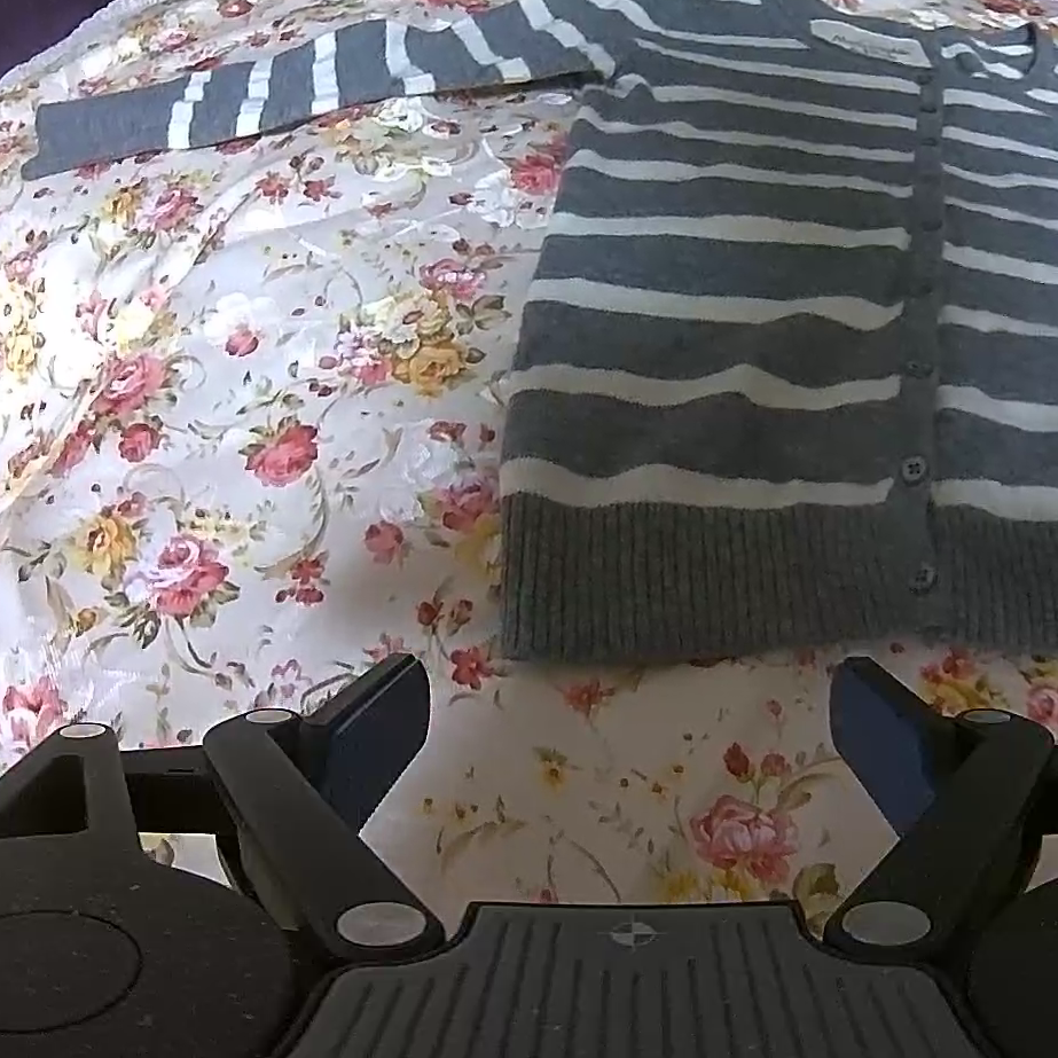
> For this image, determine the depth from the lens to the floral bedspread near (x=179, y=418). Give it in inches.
Maybe 9.7 in.
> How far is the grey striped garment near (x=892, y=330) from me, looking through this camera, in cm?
That's 26.8 cm.
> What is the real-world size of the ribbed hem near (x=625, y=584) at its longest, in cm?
10.6 cm, roughly.
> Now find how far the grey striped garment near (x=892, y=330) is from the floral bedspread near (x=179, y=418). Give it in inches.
Close to 9.2 in.
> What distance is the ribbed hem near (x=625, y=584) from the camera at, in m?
I'd estimate 0.216 m.
